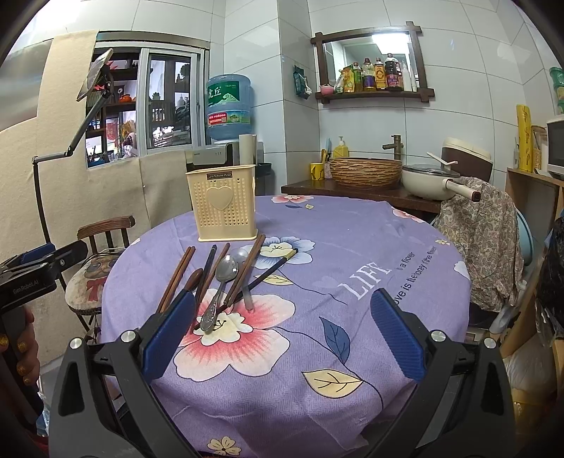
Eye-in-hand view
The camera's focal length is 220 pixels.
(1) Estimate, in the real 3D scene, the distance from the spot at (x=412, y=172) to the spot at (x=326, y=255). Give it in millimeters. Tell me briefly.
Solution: My estimate is 646 millimeters.
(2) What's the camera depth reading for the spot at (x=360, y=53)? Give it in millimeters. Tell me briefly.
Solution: 998 millimeters.
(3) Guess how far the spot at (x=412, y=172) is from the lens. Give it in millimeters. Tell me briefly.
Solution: 743 millimeters from the camera.
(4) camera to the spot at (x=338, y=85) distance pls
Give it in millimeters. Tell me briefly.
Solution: The depth is 1105 millimeters.
